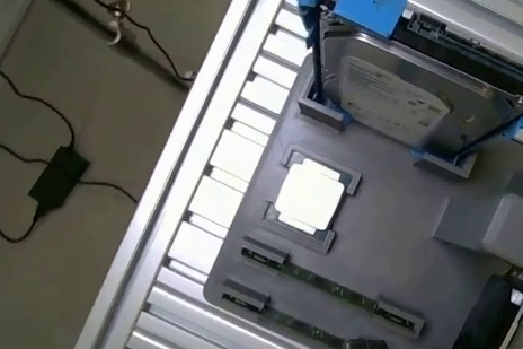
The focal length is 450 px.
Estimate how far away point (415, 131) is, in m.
0.283
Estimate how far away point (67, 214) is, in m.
1.226
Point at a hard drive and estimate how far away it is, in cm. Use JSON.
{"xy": [426, 86], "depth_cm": 20.6}
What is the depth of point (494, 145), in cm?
33.2
